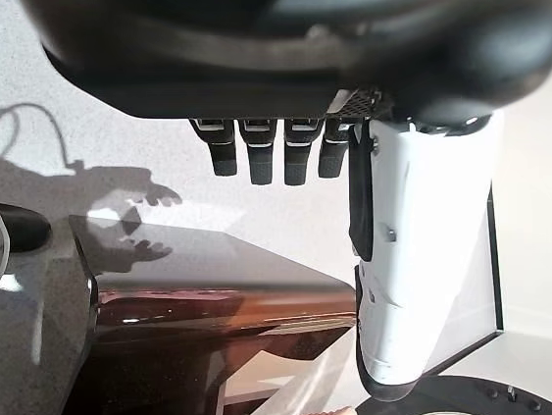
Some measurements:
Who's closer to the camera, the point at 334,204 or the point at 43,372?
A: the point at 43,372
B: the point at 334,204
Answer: A
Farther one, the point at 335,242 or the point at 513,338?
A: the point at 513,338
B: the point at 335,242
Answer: A
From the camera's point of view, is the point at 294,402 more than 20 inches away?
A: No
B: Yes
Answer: B
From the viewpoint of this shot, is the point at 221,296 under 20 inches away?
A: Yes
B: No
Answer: A
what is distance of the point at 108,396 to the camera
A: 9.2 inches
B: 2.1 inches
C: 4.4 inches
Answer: A
